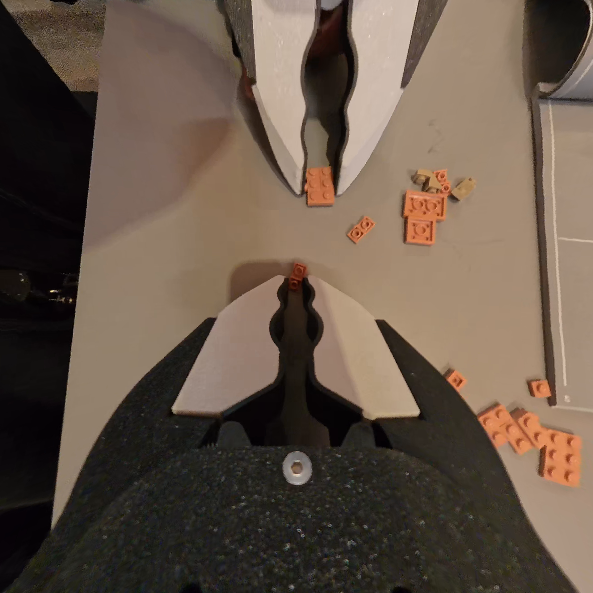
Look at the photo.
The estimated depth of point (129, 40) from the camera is 18.2 centimeters.
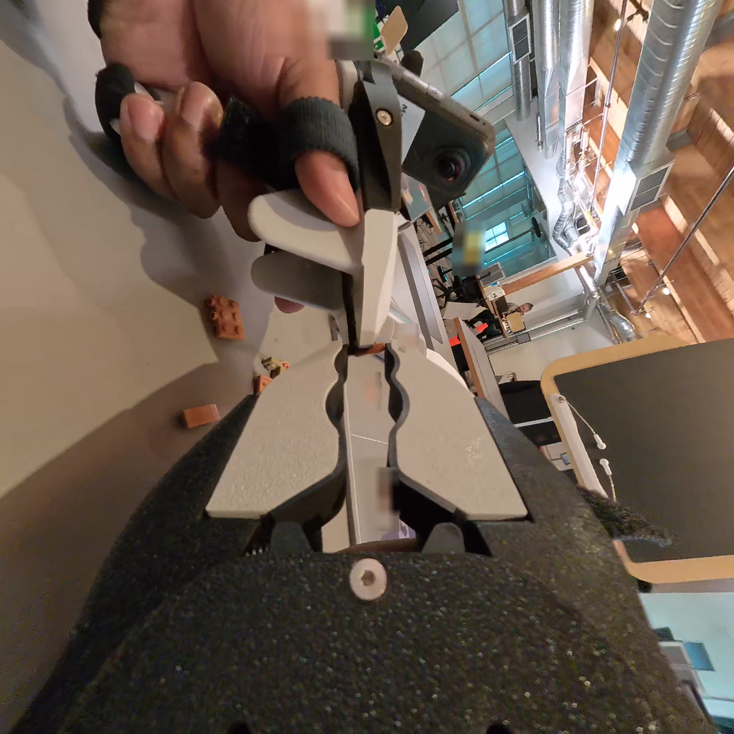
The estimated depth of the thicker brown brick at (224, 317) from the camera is 16.8 centimeters.
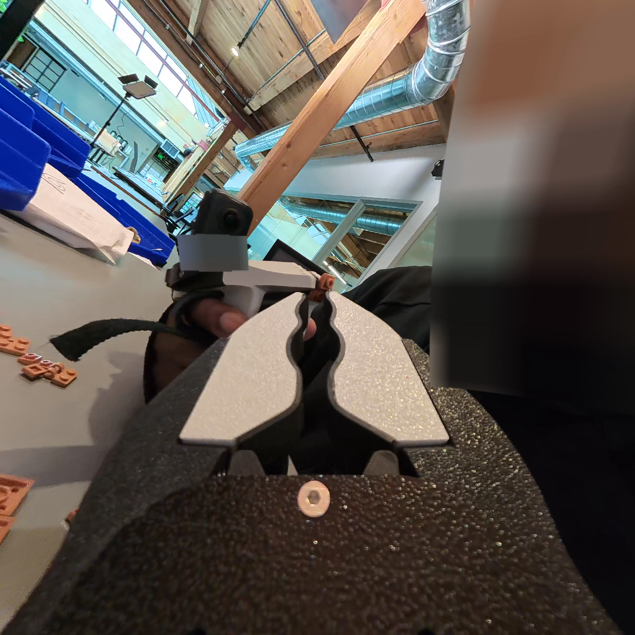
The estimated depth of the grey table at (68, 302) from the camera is 25.4 centimeters.
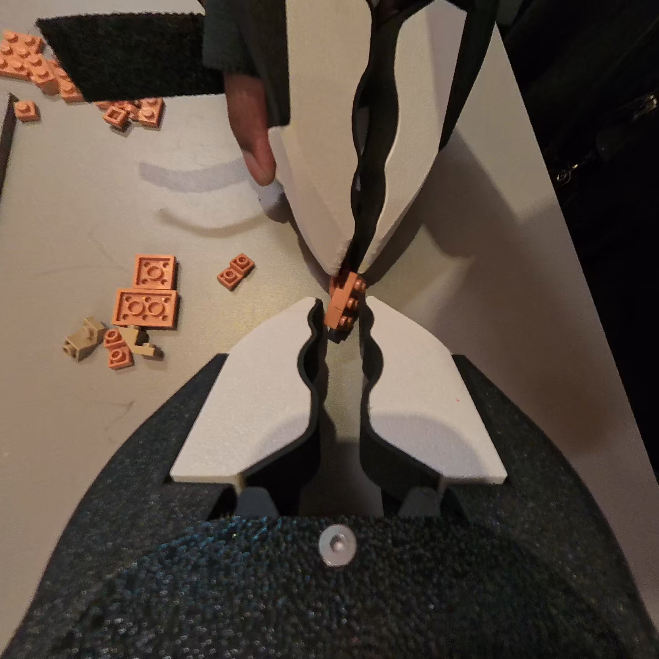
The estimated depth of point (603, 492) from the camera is 13.8 centimeters.
